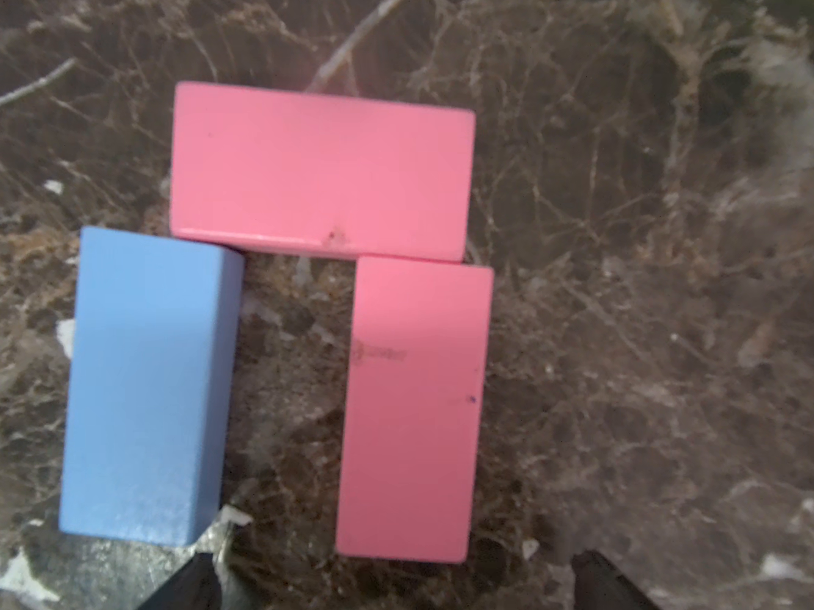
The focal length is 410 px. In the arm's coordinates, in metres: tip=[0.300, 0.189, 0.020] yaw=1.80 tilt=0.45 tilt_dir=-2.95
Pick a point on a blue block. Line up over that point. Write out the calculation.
Blue block: pixel (145, 381)
Spot straight below the gripper: (396, 556)
Offset right in the picture: about -0.053 m
Offset up in the picture: about 0.043 m
Picture right, in the arm's axes = (cos(yaw), sin(yaw)) = (cos(1.80), sin(1.80)) = (-0.227, 0.974)
Picture up, in the arm's axes = (-sin(yaw), cos(yaw)) = (-0.974, -0.227)
Move = offset right * picture right + offset up * picture up = -0.053 * (-0.227, 0.974) + 0.043 * (-0.974, -0.227) = (-0.030, -0.061) m
Target = tip + move = (0.300, 0.189) + (-0.030, -0.061) = (0.270, 0.128) m
Distance to move = sqrt((-0.030)^2 + (-0.061)^2) = 0.068 m
Lined up before the move (within 0.02 m)? 0.068 >= 0.02, so no
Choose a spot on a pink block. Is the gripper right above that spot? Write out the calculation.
Pink block: pixel (320, 169)
Spot straight below the gripper: (396, 556)
Offset right in the picture: about -0.016 m
Offset up in the picture: about 0.084 m
Picture right, in the arm's axes = (cos(yaw), sin(yaw)) = (cos(1.80), sin(1.80)) = (-0.227, 0.974)
Picture up, in the arm's axes = (-sin(yaw), cos(yaw)) = (-0.974, -0.227)
Move = offset right * picture right + offset up * picture up = -0.016 * (-0.227, 0.974) + 0.084 * (-0.974, -0.227) = (-0.078, -0.035) m
Target = tip + move = (0.300, 0.189) + (-0.078, -0.035) = (0.222, 0.154) m
Distance to move = sqrt((-0.078)^2 + (-0.035)^2) = 0.085 m
Lined up (within 0.02 m)? 0.085 >= 0.02, so no
